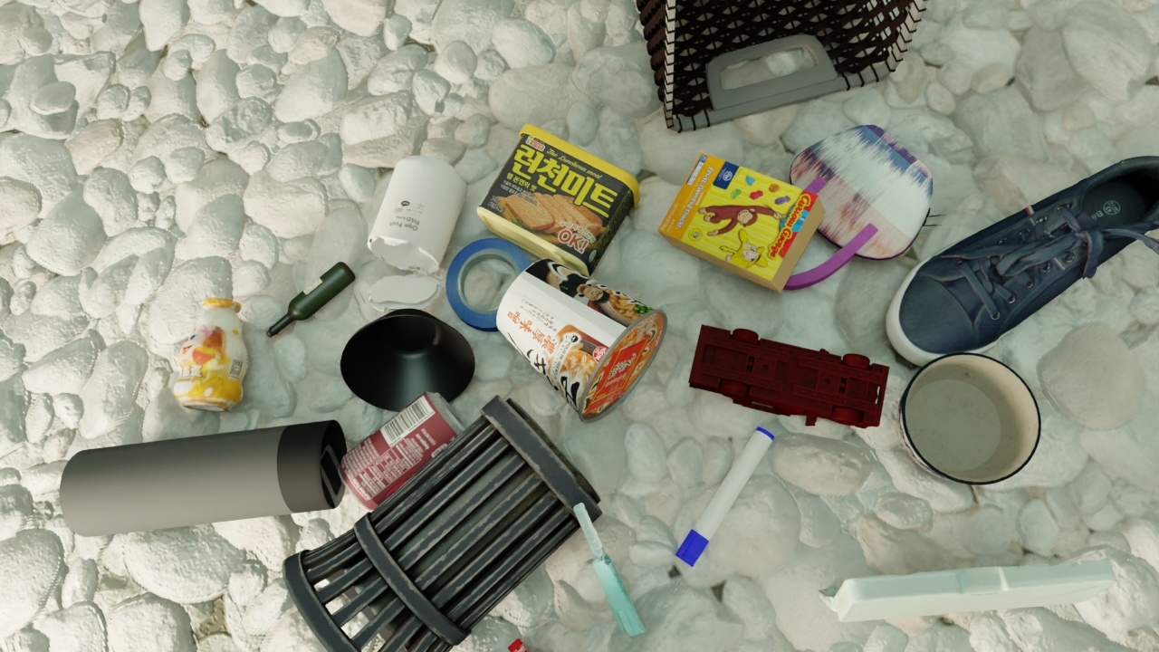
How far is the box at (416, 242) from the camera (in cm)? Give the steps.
Endpoints: (427, 156), (383, 310)
Real size ≈ 15.9 cm
Size in pixels = √((427 - 383)² + (310 - 156)²) = 160 px
Focal length ≈ 830 px
Distance = focal length × real size / size in pixels = 830 × 15.9 / 160 = 82.5 cm
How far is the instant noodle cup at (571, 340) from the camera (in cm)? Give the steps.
Endpoints: (500, 304), (642, 375)
Real size ≈ 14.8 cm
Size in pixels = √((642 - 500)² + (375 - 304)²) = 159 px
Distance = focal length × real size / size in pixels = 830 × 14.8 / 159 = 77.3 cm
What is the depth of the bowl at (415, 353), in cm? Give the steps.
Endpoints: (340, 360), (475, 359)
Real size ≈ 12.9 cm
Size in pixels = √((475 - 340)² + (360 - 359)²) = 135 px
Distance = focal length × real size / size in pixels = 830 × 12.9 / 135 = 79.3 cm
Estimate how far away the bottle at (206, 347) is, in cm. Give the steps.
Endpoints: (225, 298), (206, 410)
Real size ≈ 11.2 cm
Size in pixels = √((225 - 206)² + (410 - 298)²) = 114 px
Distance = focal length × real size / size in pixels = 830 × 11.2 / 114 = 81.5 cm
